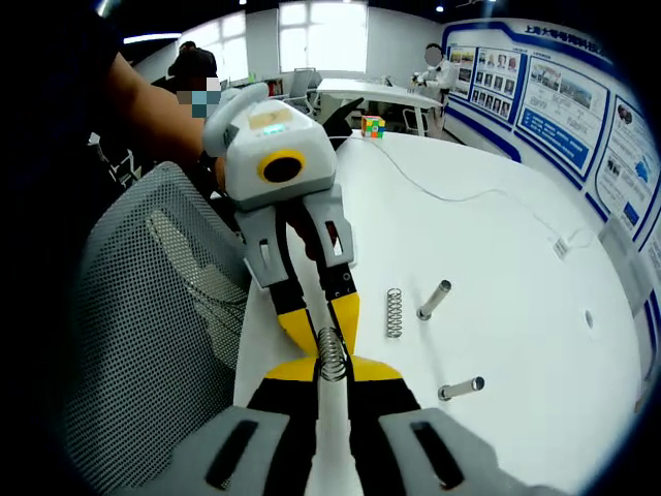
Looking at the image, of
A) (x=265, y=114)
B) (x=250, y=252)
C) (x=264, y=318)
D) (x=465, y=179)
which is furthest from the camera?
(x=465, y=179)

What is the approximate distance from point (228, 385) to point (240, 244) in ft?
0.554

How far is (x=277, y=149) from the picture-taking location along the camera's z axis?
102 millimetres

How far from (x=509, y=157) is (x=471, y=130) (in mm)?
993

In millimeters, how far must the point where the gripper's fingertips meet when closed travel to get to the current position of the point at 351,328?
25

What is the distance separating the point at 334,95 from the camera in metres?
1.578

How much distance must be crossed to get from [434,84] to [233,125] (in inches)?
100.73

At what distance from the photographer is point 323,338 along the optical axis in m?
0.143

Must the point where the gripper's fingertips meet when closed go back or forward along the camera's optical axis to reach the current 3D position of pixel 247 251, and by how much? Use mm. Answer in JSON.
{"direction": "forward", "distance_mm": 22}

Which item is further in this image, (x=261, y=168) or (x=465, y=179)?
(x=465, y=179)

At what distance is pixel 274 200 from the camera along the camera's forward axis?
152 mm

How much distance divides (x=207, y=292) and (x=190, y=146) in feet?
0.577

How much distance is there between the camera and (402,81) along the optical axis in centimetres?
304.8

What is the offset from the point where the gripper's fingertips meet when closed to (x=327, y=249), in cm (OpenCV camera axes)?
(-0.9, -6.6, 2.9)

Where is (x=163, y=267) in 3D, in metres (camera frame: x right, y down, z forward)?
(-0.155, 0.011, 0.153)

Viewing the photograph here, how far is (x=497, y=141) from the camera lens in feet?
6.683

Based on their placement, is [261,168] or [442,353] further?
[442,353]

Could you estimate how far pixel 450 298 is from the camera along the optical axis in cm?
23.1

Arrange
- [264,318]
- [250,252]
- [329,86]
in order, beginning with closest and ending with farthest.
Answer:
[250,252]
[264,318]
[329,86]

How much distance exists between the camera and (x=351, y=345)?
0.476 feet

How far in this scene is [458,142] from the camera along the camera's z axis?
9.765 ft

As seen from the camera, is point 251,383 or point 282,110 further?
point 251,383

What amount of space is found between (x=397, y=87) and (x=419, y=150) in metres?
2.719

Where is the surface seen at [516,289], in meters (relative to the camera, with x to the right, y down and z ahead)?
(0.268, 0.051, 0.234)

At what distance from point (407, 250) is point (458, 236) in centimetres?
10.1

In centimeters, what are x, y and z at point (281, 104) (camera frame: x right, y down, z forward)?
(-3.3, -9.3, 10.8)

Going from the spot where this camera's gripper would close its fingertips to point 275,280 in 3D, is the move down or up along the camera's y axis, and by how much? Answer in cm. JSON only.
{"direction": "up", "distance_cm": 4.4}
